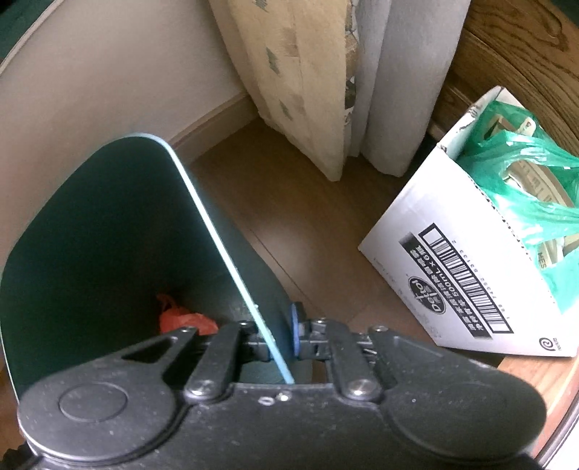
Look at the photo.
| farther target (point (x=449, y=321), point (x=442, y=44)) | Point (x=449, y=321). |
| camera range to point (x=237, y=22) | 6.7 in. |
| point (x=111, y=97) camera depth | 8.2 in. |
| point (x=442, y=44) → point (x=449, y=321) length | 10.2 in. |
| point (x=421, y=241) distance to camera | 7.7 in. |
| camera depth of point (x=258, y=203) | 14.1 in. |
| range to point (x=366, y=313) | 12.3 in. |
| d(point (x=111, y=97), point (x=421, y=241)) | 13.2 in. |
